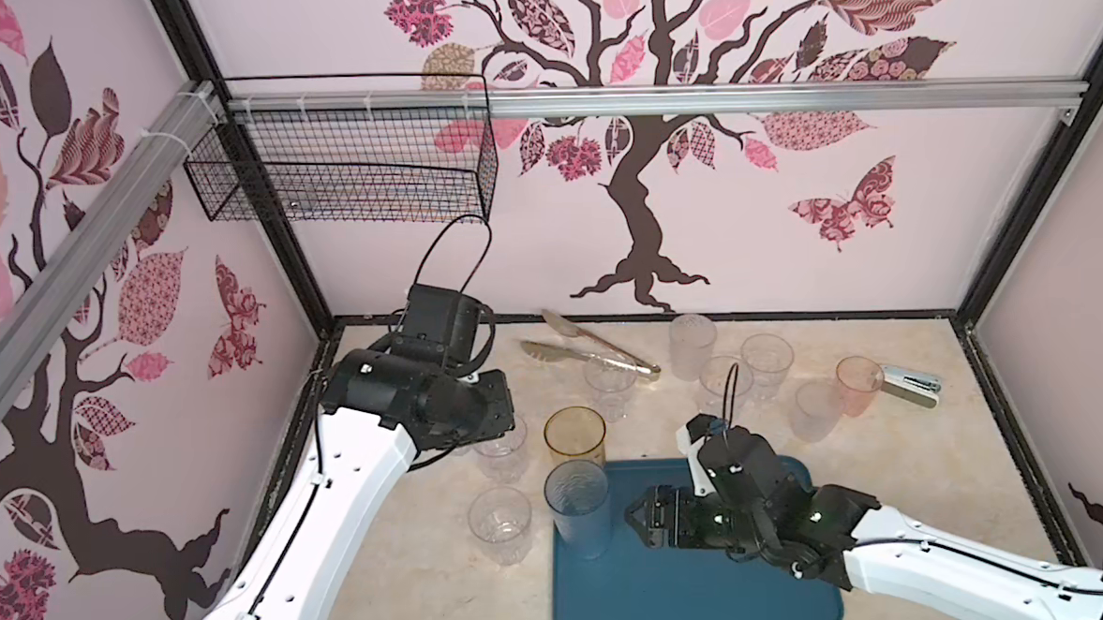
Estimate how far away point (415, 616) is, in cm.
90.0
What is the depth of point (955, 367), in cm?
118.1
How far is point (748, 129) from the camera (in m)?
1.011
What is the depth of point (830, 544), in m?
0.572
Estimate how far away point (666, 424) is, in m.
1.093
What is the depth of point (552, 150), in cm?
102.7
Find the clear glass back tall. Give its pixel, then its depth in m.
(693, 337), 1.119 m
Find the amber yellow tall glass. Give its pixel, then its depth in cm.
(572, 431), 91.9 cm
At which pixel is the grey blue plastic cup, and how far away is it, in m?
(576, 491), 0.910 m
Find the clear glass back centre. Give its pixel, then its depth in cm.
(612, 386), 112.0 cm
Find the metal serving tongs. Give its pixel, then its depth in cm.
(549, 352), 116.9 cm
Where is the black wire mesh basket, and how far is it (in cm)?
(423, 165), 81.1 cm
